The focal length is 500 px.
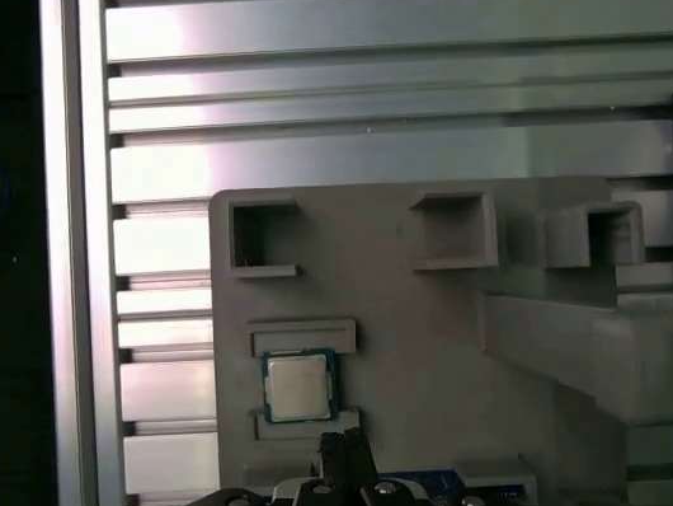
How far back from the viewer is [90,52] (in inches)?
10.85

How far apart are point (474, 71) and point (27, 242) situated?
115.4cm

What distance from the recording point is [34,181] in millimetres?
1123

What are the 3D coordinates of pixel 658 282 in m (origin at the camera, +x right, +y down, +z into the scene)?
(0.179, 0.017, 0.284)

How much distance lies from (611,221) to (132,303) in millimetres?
252

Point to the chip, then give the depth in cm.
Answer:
(299, 385), 25.3 cm

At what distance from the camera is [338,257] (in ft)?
0.887

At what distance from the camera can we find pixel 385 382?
26.8 centimetres

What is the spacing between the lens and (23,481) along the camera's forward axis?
109.8 centimetres

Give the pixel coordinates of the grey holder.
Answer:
(429, 364)

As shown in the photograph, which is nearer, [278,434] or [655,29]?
[278,434]

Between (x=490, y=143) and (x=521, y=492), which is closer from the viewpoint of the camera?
(x=521, y=492)

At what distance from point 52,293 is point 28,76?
1.091 meters

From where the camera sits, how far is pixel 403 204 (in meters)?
0.273

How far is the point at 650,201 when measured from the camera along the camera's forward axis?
285 mm

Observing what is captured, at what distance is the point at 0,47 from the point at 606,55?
128.9cm

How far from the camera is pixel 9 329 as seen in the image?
3.654 ft

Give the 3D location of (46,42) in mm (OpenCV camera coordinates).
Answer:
(-164, -119, 275)
